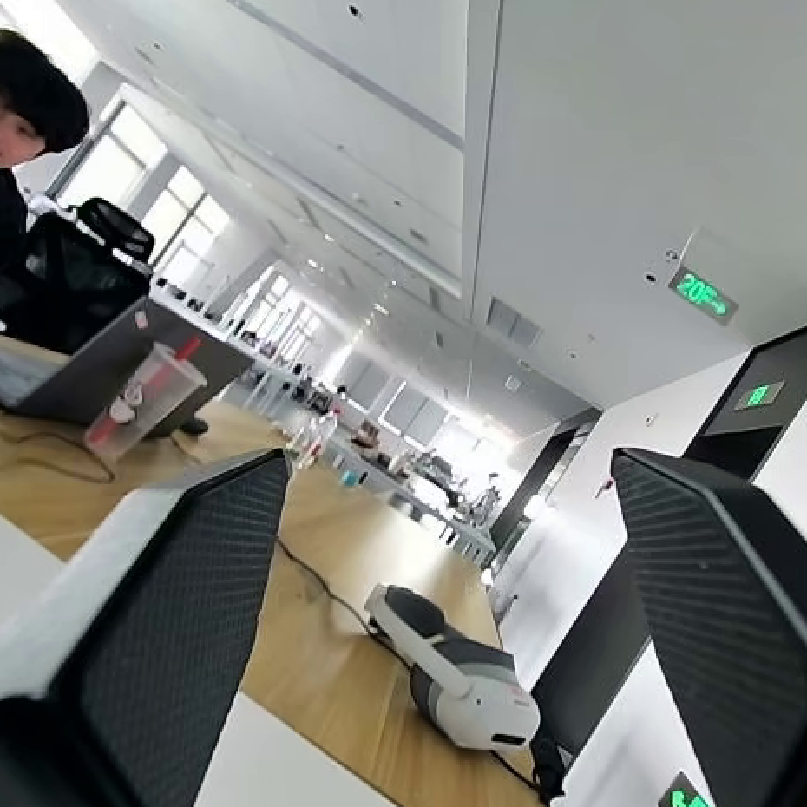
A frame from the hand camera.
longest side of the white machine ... 11 in.
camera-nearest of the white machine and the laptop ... The white machine.
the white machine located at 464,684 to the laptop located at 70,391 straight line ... 26 in.
